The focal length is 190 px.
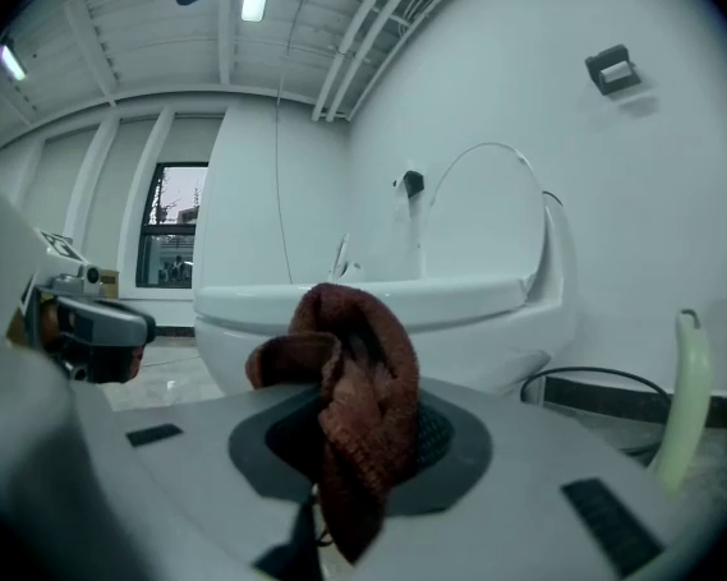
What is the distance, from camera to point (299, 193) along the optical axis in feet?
5.988

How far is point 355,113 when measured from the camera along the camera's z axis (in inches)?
70.08

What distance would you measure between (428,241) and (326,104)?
2.466 meters

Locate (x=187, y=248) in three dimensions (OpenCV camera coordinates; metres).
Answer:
(-1.837, -0.408, 1.556)

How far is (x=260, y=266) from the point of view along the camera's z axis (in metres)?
1.683

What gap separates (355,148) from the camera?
1.833 meters

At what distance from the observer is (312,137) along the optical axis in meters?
1.858

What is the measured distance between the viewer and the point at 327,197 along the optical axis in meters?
1.953

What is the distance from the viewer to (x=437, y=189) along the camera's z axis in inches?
21.69

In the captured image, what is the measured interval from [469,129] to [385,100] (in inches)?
45.94

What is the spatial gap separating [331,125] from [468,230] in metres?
2.550

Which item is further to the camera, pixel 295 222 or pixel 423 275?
pixel 295 222

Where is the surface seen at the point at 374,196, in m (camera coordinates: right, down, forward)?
(0.101, -0.808, 1.534)

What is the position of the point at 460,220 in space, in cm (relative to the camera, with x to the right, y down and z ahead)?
(26.0, -18.5, 46.3)

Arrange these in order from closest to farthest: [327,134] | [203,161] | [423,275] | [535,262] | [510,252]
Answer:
[535,262] < [510,252] < [423,275] < [203,161] < [327,134]

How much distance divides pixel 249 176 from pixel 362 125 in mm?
1331

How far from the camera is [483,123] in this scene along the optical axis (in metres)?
0.615

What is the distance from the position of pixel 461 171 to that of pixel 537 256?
1.137 ft

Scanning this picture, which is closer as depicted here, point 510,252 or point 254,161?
point 510,252

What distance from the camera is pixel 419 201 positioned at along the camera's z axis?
3.482 feet

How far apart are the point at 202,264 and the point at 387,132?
2.013 m

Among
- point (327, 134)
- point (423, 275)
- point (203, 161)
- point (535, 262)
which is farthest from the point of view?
point (327, 134)

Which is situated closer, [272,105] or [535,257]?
[535,257]
